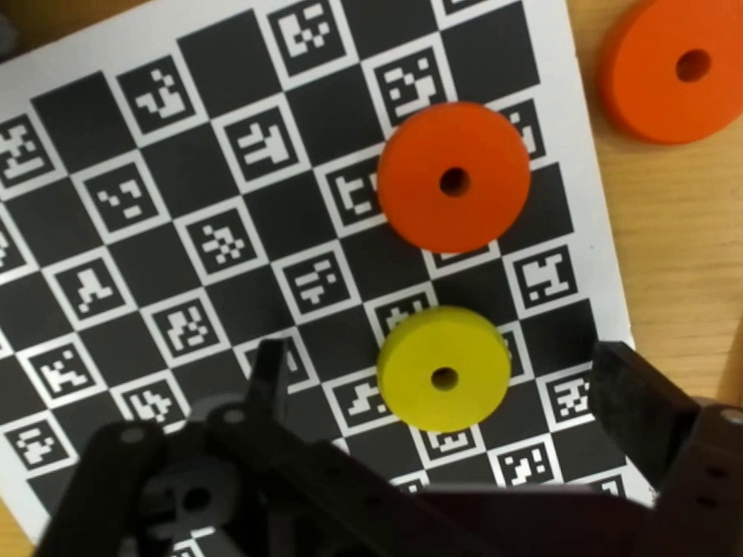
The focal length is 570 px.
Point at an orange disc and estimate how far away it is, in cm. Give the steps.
Location: (453, 186)
Opposite edges: (378, 177), (530, 177)
Span in pixels = 530 - 378 = 152 px
Real span ~ 3.7 cm
Depth = focal length * real span / span in pixels = 570 * 3.7 / 152 = 13.9 cm
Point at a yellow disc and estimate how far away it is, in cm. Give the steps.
Location: (443, 366)
Opposite edges: (383, 398), (503, 342)
Span in pixels = sqrt((503 - 383)**2 + (398 - 342)**2) = 132 px
Real span ~ 3.6 cm
Depth = focal length * real span / span in pixels = 570 * 3.6 / 132 = 15.5 cm
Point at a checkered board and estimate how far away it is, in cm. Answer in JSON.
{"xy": [109, 217], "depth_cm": 15.2}
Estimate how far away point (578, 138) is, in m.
0.145
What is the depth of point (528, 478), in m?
0.180
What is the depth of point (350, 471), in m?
0.091
